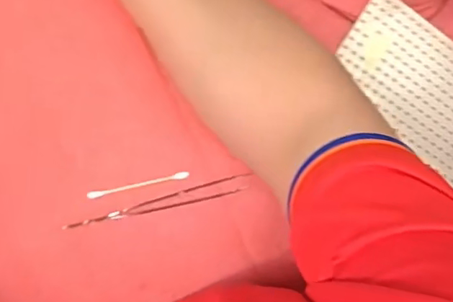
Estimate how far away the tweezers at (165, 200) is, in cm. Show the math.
Edges: (68, 229), (248, 180)
Real size across the line of sight: about 13.2 cm
Apparent size = sqrt((248 - 68)^2 + (229 - 180)^2) = 187 px
Focal length: about 540 px
Distance = focal length * real size / apparent size = 540 * 13.2 / 187 = 38.1 cm
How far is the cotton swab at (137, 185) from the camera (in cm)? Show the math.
Edges: (86, 196), (189, 174)
Real size across the line of sight: about 7.4 cm
Apparent size = sqrt((189 - 86)^2 + (196 - 174)^2) = 105 px
Distance = focal length * real size / apparent size = 540 * 7.4 / 105 = 38.1 cm
